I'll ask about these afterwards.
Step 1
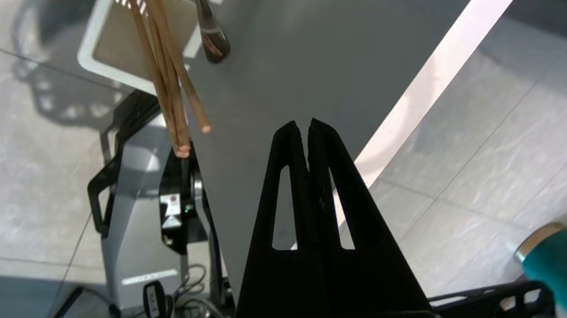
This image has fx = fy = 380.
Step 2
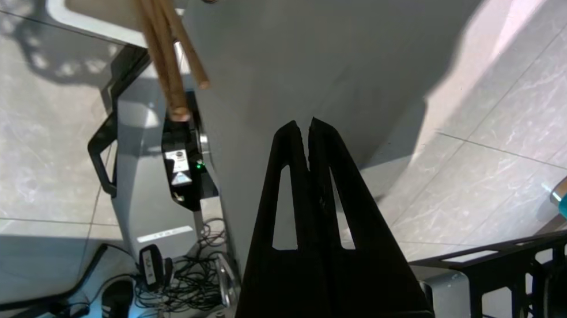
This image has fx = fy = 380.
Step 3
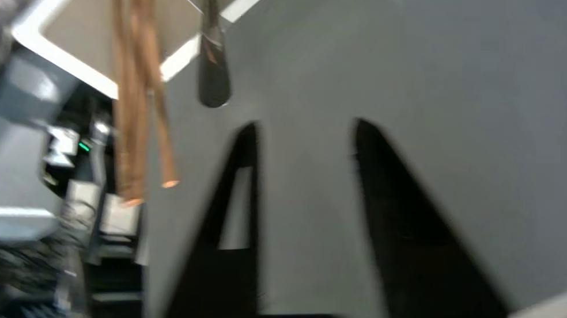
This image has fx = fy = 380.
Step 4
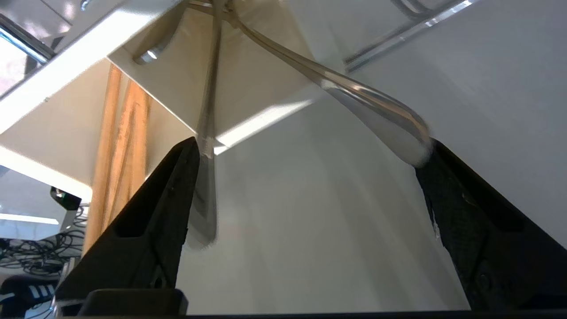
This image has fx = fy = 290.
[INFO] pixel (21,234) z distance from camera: 0.66 m
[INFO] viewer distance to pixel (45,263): 1.10 m
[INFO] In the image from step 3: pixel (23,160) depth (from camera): 0.66 m
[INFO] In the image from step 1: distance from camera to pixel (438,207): 1.53 m
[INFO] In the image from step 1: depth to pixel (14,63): 0.73 m
